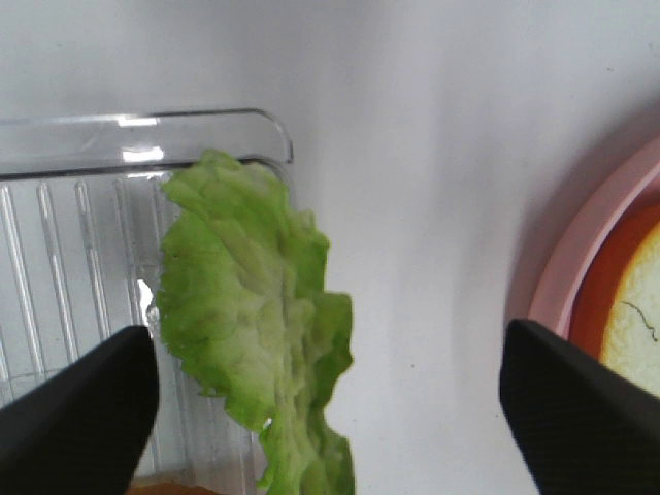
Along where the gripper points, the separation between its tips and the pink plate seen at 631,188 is 6.4cm.
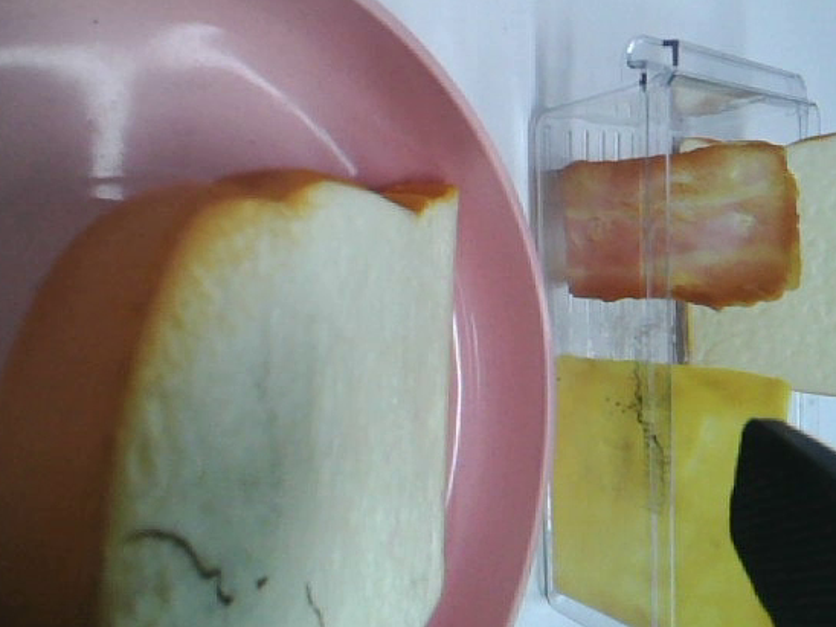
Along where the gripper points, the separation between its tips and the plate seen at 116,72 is 4.7cm.
